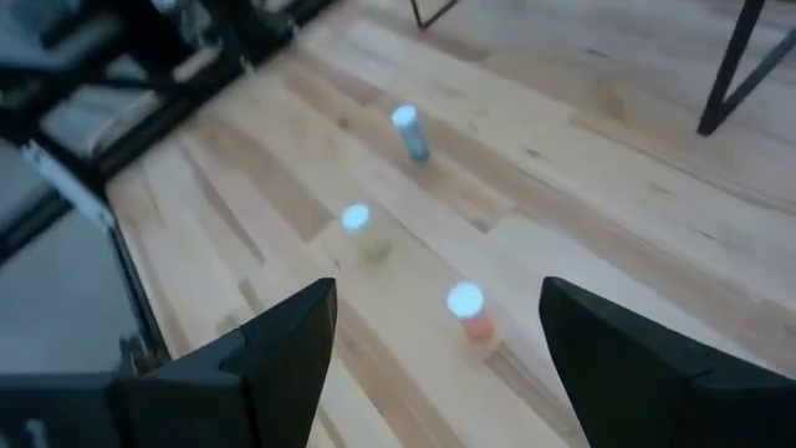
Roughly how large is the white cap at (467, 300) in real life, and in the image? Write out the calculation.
Real size ≈ 2.7 cm
Edges: (447, 300), (483, 300)
Size in pixels = 483 − 447 = 36 px
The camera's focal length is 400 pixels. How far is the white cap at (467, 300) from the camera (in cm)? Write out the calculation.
Distance = focal length × real size / size in pixels = 400 × 2.7 / 36 = 30.0 cm
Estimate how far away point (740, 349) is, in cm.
28.8
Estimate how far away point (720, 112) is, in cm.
38.0
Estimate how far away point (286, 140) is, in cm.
57.8
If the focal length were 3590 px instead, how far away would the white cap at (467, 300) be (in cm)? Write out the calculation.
Distance = focal length × real size / size in pixels = 3590 × 2.7 / 36 = 269.2 cm
